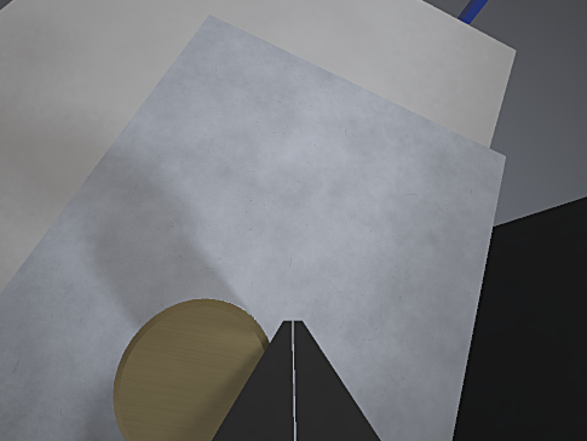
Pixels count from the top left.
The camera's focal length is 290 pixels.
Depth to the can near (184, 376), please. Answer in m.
Approx. 0.132 m.
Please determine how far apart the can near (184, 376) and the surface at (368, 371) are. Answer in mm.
Approx. 176 mm.
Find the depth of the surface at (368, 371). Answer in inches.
Approx. 9.8 in.
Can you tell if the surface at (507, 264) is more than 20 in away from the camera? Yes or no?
Yes.
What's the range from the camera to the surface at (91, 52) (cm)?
Approx. 29.6 cm.
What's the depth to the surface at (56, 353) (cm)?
Approx. 21.9 cm.
